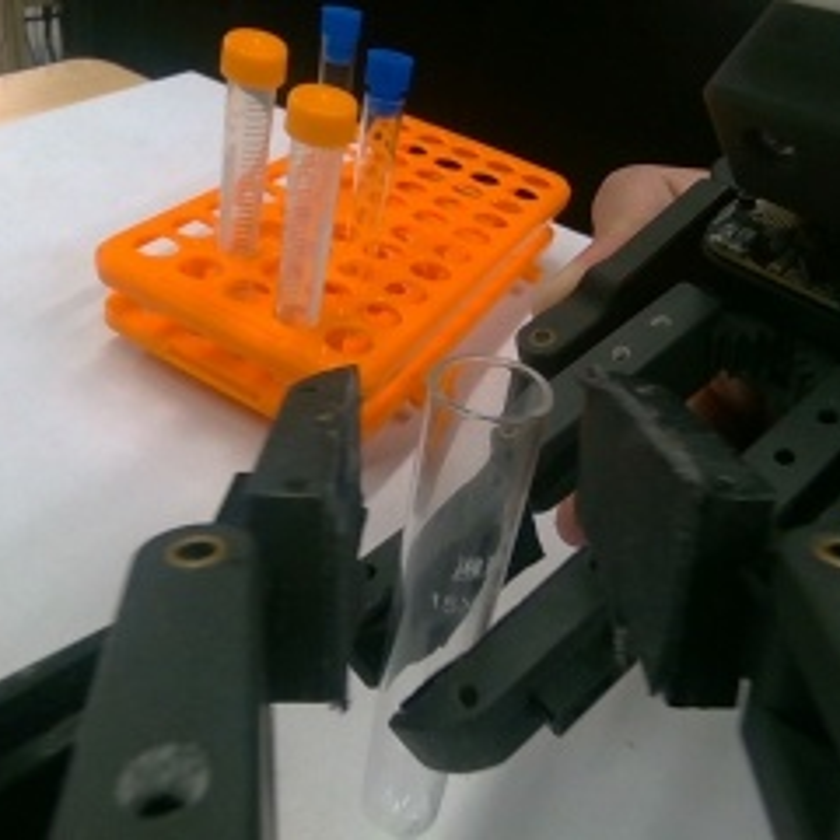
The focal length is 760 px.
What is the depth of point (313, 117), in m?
0.219
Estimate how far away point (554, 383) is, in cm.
13.6
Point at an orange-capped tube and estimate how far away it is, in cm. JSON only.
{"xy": [320, 106], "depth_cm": 21.9}
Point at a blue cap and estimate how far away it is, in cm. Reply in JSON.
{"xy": [386, 61], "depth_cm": 26.1}
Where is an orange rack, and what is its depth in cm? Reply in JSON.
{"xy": [418, 281], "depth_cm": 31.0}
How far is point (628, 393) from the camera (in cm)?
9.2
